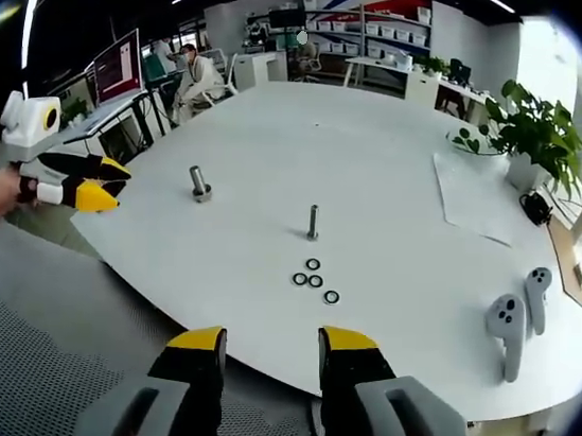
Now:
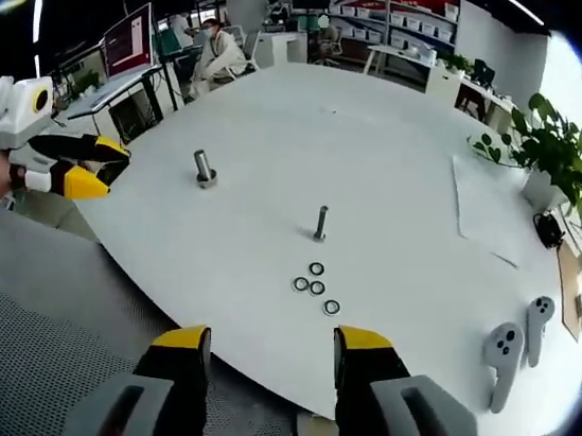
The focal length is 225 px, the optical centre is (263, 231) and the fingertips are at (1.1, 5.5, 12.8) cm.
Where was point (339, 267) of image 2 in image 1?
[335, 261]
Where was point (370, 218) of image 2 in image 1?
[358, 215]
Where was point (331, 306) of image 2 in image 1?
[331, 296]
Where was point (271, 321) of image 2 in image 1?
[275, 316]
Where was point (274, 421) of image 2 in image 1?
[289, 414]
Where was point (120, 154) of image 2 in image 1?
[123, 173]
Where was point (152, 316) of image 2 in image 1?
[157, 325]
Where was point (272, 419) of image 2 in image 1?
[288, 412]
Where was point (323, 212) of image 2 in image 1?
[314, 211]
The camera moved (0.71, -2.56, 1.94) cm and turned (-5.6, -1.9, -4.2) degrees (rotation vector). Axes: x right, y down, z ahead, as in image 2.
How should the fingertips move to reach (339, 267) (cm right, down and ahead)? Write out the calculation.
Match in image 1: (335, 261)
Lens distortion: small
Without the rotation = (335, 261) rotated by (5.6, 1.9, 4.2) degrees = (341, 245)
Shift in y = 245 − 267 = -22 px
Pixels from centre = 245 − 231 = 14 px
Depth = (focal length × move down − pixels from centre × move ahead) ÷ shift = (225 × (-2.56) − 14 × 1.94) ÷ (-22) = (-576 − 27.16) ÷ (-22) = -603.16 ÷ (-22) = 27.4 cm
Right of the camera ≈ 9.8 cm
Down from the camera ≈ 4.6 cm
From the fingertips = (right, down, depth) − fingertips = (9.8, 4.6, 27.4) − (1.1, 5.5, 12.8) = (8.7, -0.9, 14.6) cm
Would the fingertips close on that exact spot? no
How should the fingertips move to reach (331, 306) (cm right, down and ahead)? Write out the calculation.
Match in image 1: (331, 296)
Lens distortion: small
Without the rotation = (331, 296) rotated by (5.6, 1.9, 4.2) degrees = (333, 278)
Shift in y = 278 − 306 = -28 px
Pixels from centre = 278 − 231 = 47 px
Depth = (focal length × move down − pixels from centre × move ahead) ÷ shift = (225 × (-2.56) − 47 × 1.94) ÷ (-28) = (-576 − 91.18) ÷ (-28) = -667.18 ÷ (-28) = 23.8 cm
Right of the camera ≈ 7.8 cm
Down from the camera ≈ 8.5 cm
From the fingertips = (right, down, depth) − fingertips = (7.8, 8.5, 23.8) − (1.1, 5.5, 12.8) = (6.7, 3.0, 11.0) cm
Would the fingertips close on that exact spot? no
